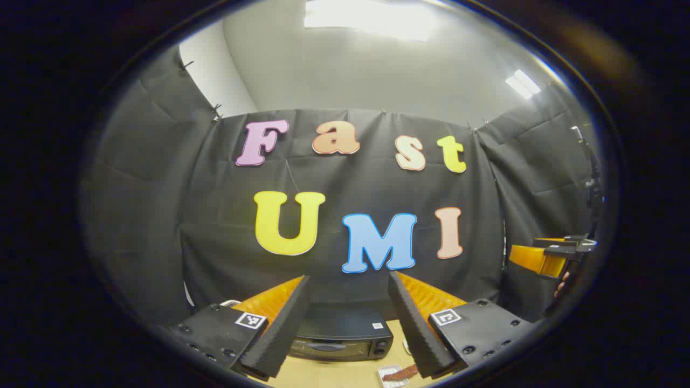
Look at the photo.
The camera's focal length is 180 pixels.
(1) Need the farther of pixel (x=468, y=213) and pixel (x=346, y=264) from the camera.
Solution: pixel (x=468, y=213)
(2) Which has the larger distance to the camera, pixel (x=229, y=101) or pixel (x=446, y=274)?
Solution: pixel (x=229, y=101)
(3) Pixel (x=315, y=81) or pixel (x=459, y=261), which one's closer?
Solution: pixel (x=459, y=261)
